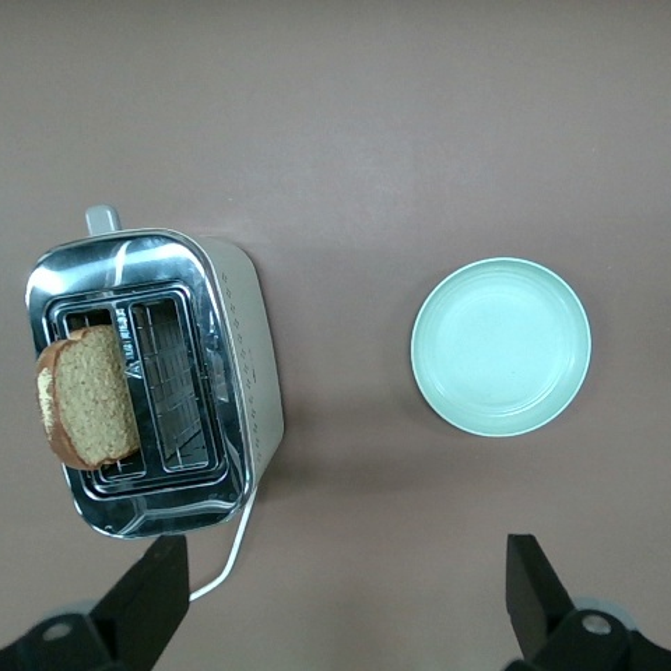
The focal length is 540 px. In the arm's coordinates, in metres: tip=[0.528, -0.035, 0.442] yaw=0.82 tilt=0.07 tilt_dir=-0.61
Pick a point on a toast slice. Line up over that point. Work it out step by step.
Toast slice: pixel (81, 383)
Going straight down, the gripper lands at: (370, 335)
Gap right in the picture ≈ -0.214 m
Gap up in the picture ≈ -0.003 m
Picture right, in the arm's axes = (cos(yaw), sin(yaw)) = (cos(0.82), sin(0.82)) = (0.682, 0.731)
Picture up, in the arm's axes = (-sin(yaw), cos(yaw)) = (-0.731, 0.682)
Move = gap right * picture right + gap up * picture up = -0.214 * (0.682, 0.731) + (-0.003) * (-0.731, 0.682) = (-0.144, -0.158) m
Target = tip + move = (0.528, -0.035) + (-0.144, -0.158) = (0.384, -0.193) m
Distance to move = sqrt((-0.144)^2 + (-0.158)^2) = 0.214 m
Lined up already (within 0.02 m)? 0.214 >= 0.02, so no
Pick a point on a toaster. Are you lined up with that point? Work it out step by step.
Toaster: pixel (181, 301)
Going straight down, the gripper lands at: (370, 335)
Gap right in the picture ≈ -0.144 m
Gap up in the picture ≈ 0.056 m
Picture right, in the arm's axes = (cos(yaw), sin(yaw)) = (cos(0.82), sin(0.82)) = (0.682, 0.731)
Picture up, in the arm's axes = (-sin(yaw), cos(yaw)) = (-0.731, 0.682)
Move = gap right * picture right + gap up * picture up = -0.144 * (0.682, 0.731) + 0.056 * (-0.731, 0.682) = (-0.139, -0.067) m
Target = tip + move = (0.528, -0.035) + (-0.139, -0.067) = (0.389, -0.102) m
Distance to move = sqrt((-0.139)^2 + (-0.067)^2) = 0.154 m
Lined up (within 0.02 m)? 0.154 >= 0.02, so no
